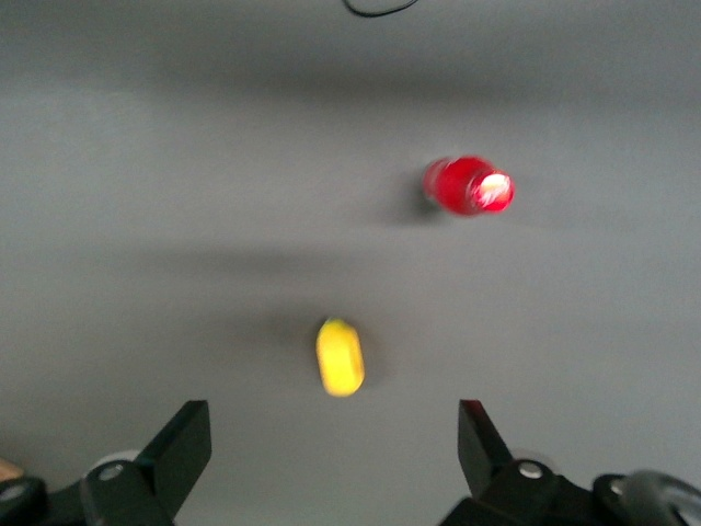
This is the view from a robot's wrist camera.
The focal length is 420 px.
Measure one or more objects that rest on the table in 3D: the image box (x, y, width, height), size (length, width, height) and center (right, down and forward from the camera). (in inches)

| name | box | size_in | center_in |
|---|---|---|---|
| red bottle | [423, 157, 92, 59] | [1.7, 1.6, 7.2] | [3.5, -2.8, 14.5] |
| yellow capsule-shaped object | [317, 319, 48, 78] | [3.2, 1.8, 1.9] | [-0.4, 4.0, 18.7] |

